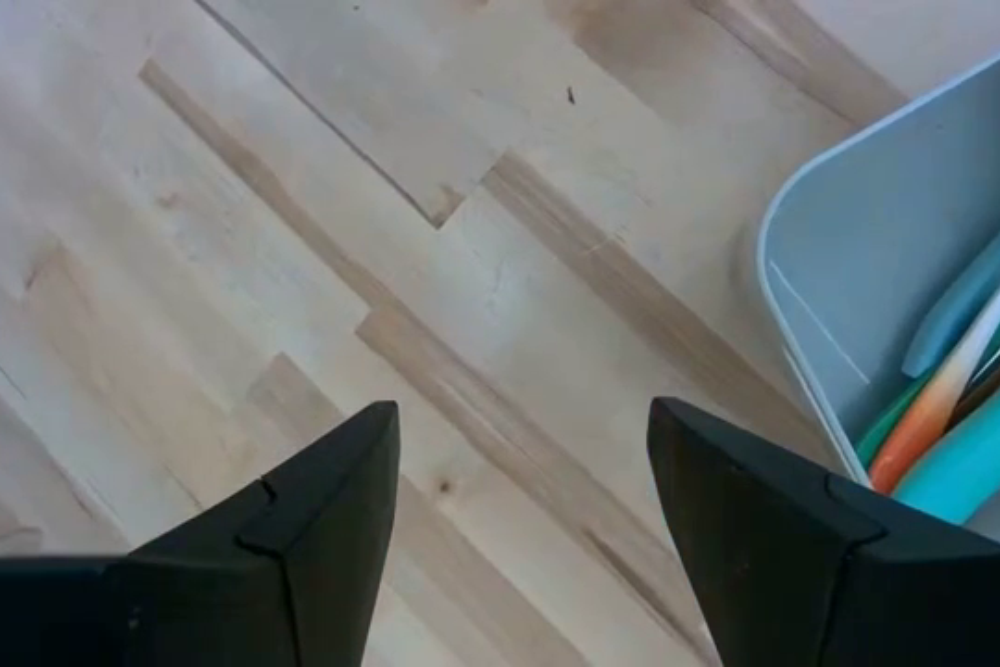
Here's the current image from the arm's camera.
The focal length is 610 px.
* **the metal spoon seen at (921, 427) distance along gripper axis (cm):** 7.2
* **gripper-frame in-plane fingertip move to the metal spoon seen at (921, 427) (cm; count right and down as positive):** [13.0, 4.0]
